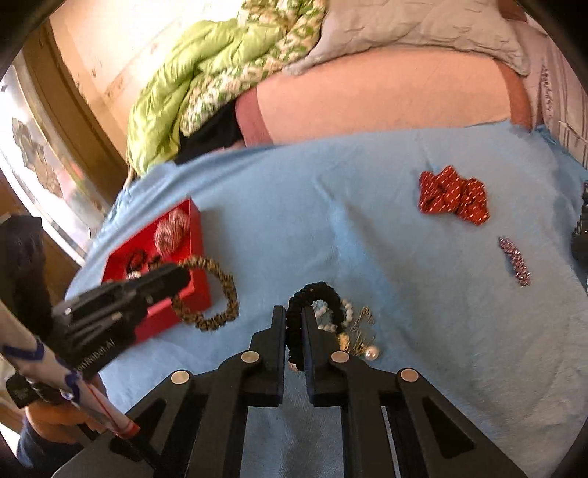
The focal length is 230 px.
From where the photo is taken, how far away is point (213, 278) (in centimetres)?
28.0

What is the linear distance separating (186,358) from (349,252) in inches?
8.40

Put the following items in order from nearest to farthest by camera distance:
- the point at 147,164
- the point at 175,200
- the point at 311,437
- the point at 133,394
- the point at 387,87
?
the point at 311,437
the point at 133,394
the point at 387,87
the point at 175,200
the point at 147,164

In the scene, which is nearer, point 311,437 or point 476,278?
point 311,437

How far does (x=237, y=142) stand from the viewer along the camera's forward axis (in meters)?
0.60

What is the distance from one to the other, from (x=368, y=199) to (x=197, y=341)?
26.9cm

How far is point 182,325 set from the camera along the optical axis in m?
0.24

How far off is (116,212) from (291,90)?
716 mm

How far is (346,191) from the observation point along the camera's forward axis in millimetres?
299

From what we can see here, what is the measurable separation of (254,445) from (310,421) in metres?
0.05

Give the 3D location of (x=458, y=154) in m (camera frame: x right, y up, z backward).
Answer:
(0.281, 0.164, -0.271)

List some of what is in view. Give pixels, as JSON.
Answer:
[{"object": "black scrunchie", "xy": [316, 298]}]

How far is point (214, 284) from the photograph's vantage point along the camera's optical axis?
0.893 feet

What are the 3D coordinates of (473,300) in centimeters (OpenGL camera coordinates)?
(16.3, -4.2, -14.9)

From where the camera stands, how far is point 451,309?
0.15 metres

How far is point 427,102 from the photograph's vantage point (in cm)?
33.6

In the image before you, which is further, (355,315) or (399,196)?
(399,196)

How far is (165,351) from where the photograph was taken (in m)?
0.23
